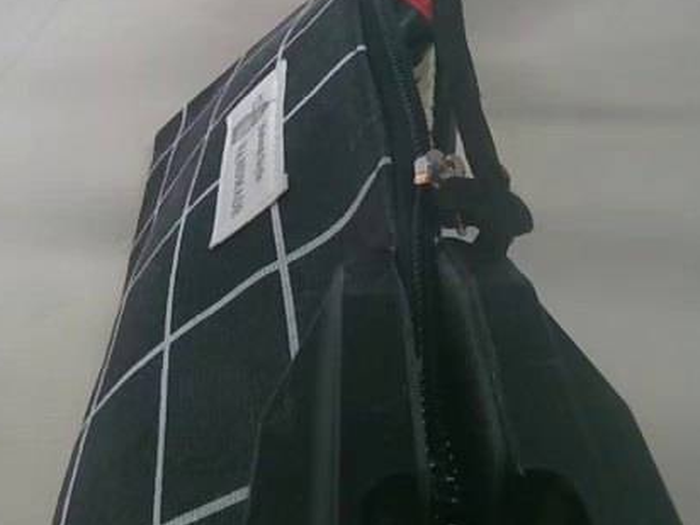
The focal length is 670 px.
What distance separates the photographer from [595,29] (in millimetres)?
269

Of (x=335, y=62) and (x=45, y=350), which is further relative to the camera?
(x=45, y=350)

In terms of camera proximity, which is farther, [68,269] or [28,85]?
[28,85]

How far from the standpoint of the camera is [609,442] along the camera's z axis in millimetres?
61

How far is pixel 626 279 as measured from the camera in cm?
18.3

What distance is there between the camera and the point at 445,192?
0.102 meters

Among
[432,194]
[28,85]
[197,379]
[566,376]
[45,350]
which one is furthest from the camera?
[28,85]

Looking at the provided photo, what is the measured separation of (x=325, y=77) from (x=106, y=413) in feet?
0.323

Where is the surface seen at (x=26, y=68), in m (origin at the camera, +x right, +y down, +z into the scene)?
(-0.171, -0.103, 0.349)

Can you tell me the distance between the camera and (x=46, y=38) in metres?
0.368

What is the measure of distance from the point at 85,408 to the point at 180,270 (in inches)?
2.17

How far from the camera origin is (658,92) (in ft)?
0.774

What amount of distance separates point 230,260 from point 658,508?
0.111 m

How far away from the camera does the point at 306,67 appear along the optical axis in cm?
17.0

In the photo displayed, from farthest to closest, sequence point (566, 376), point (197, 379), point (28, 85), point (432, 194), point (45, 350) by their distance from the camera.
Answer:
point (28, 85) → point (45, 350) → point (197, 379) → point (432, 194) → point (566, 376)

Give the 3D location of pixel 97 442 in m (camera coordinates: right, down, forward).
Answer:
(-0.061, 0.044, 0.164)

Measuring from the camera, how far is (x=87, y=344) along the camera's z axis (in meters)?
0.210

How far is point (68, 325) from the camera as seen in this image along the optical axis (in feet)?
0.712

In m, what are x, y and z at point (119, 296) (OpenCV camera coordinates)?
(-0.075, 0.011, 0.219)

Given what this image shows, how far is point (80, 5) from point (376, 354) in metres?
0.396

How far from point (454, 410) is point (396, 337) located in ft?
0.036

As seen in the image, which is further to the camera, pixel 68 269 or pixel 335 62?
pixel 68 269

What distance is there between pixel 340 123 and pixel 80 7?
0.318 metres
